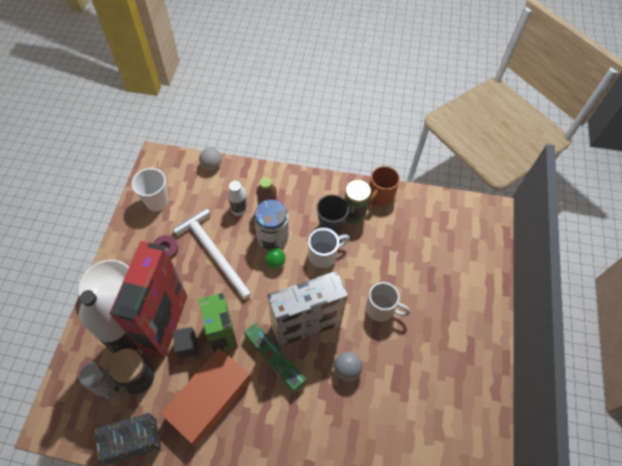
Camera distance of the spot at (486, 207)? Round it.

1.5 m

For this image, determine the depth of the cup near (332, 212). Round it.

1.5 m

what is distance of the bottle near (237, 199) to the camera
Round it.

1.4 m

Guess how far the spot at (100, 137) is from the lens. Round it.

2.7 m

